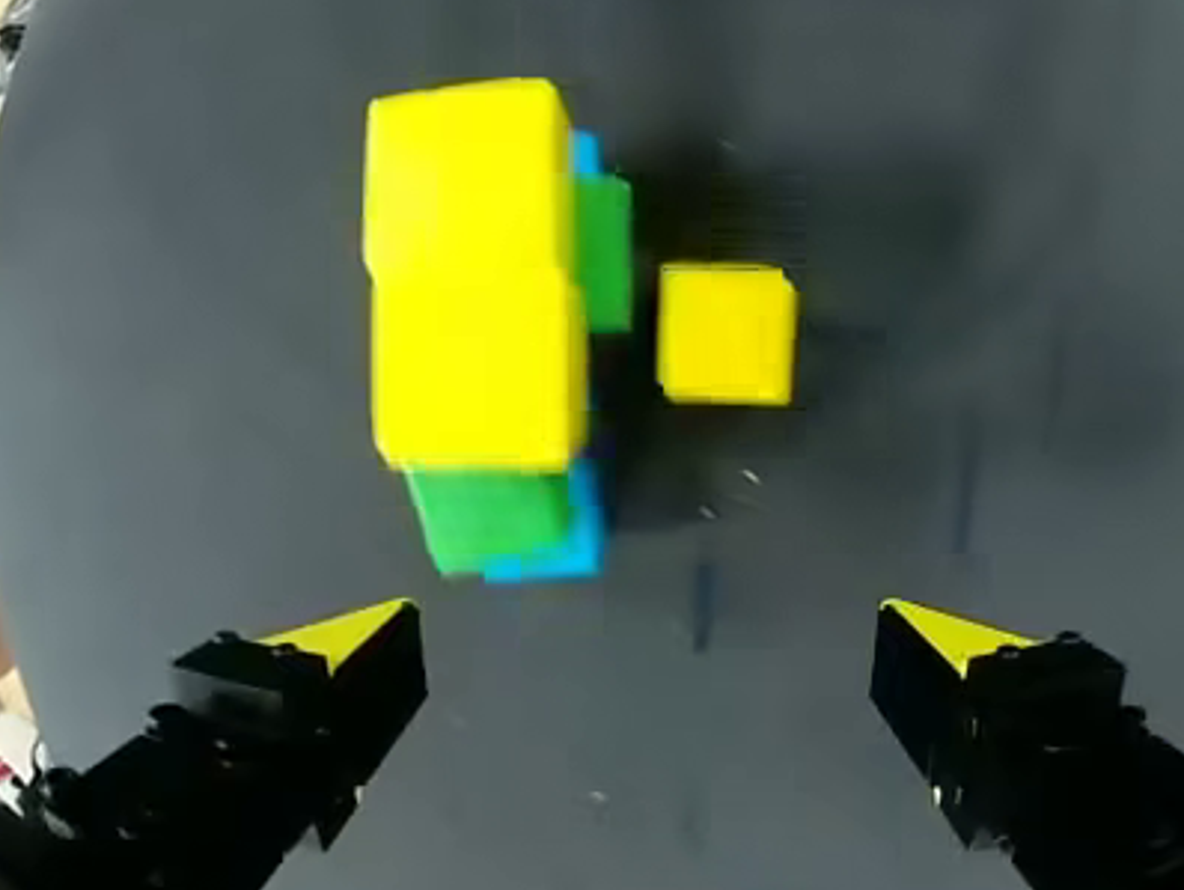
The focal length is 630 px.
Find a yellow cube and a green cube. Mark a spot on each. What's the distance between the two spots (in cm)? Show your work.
Yellow cube: pixel (727, 319), depth: about 14.9 cm
Green cube: pixel (483, 516), depth: about 12.3 cm
Gap in the image plane: about 6.7 cm
Depth gap = 14.9 - 12.3 = 2.6 cm
Straight-line distance = sqrt(gap in the image plane^2 + depth gap^2) = sqrt(6.7^2 + 2.6^2) = 7.2 cm
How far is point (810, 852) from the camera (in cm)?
19.4
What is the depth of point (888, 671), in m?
0.095
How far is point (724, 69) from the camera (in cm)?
17.4
